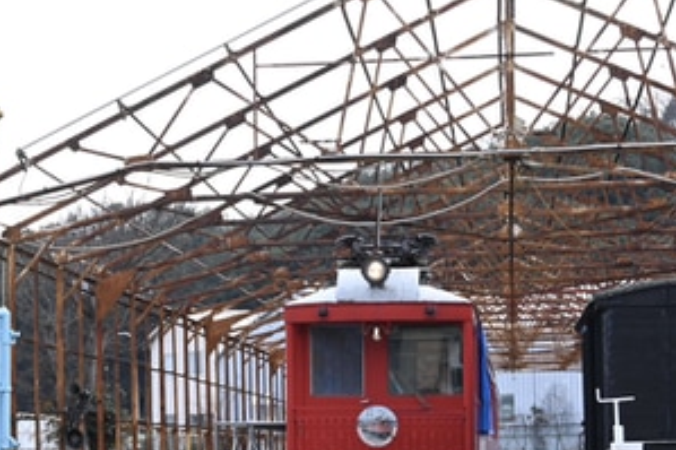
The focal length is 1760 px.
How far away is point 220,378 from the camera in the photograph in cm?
3823

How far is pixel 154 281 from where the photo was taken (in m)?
31.0

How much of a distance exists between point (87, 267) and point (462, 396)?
9.12m

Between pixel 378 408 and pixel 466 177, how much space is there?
13.7 m

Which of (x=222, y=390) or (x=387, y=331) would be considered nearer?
(x=387, y=331)

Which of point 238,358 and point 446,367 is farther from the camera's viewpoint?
point 238,358

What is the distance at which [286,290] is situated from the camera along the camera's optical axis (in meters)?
35.2

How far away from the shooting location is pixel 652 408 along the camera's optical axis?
1674 centimetres

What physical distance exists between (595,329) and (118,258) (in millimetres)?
10696

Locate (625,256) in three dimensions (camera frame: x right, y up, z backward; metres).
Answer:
(5.36, -0.61, -33.57)

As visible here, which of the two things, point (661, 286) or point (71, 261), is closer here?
point (661, 286)

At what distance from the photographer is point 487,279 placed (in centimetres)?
3519

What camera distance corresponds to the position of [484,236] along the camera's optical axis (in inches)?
1017

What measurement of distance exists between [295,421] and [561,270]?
14.9 metres

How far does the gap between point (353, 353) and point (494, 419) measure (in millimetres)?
5937

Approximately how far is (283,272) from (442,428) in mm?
14450

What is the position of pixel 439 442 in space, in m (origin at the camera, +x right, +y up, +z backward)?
(1.09, -2.33, -18.93)

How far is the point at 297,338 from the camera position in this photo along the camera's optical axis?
19.4m

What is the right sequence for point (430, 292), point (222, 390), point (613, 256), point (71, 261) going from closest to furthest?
1. point (430, 292)
2. point (71, 261)
3. point (613, 256)
4. point (222, 390)

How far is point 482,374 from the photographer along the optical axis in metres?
20.7

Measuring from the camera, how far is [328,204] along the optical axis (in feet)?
83.2

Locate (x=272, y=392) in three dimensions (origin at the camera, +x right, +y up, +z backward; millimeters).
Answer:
(-1751, -4493, -47218)

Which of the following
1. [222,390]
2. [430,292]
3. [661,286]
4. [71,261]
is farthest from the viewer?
[222,390]
